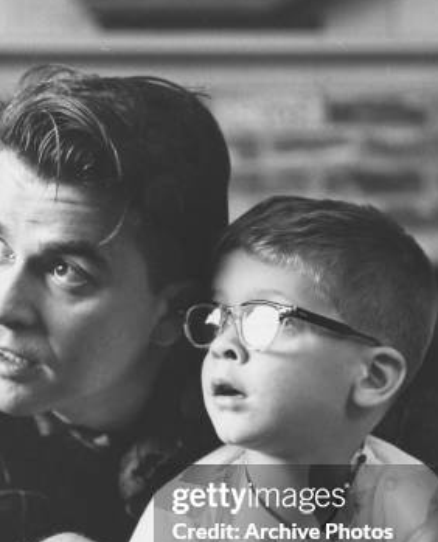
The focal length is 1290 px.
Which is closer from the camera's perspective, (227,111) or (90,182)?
(90,182)

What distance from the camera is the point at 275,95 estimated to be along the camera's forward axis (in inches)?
55.1

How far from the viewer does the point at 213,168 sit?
46.3 inches

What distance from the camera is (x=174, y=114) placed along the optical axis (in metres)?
1.16

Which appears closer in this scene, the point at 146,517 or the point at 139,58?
the point at 146,517

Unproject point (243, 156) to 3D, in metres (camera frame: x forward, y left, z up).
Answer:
(1.36, -0.02, 0.12)

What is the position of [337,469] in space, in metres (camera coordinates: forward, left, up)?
(1.04, -0.10, -0.16)

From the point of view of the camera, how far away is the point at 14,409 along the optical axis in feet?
3.65

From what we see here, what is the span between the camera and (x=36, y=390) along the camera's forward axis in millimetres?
1092

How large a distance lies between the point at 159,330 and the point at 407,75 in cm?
45

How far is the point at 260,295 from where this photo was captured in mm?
1020

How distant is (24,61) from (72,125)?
29 centimetres

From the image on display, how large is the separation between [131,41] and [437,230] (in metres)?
0.38

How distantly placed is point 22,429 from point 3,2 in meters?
0.46

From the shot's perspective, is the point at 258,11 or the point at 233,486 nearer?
the point at 233,486

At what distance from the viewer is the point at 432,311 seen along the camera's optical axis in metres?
1.13

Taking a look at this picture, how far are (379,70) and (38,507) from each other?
593mm

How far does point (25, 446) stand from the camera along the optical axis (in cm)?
115

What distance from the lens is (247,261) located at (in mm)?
1040

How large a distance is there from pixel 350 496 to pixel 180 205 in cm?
29

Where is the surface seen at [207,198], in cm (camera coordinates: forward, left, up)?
(115, 1, 6)
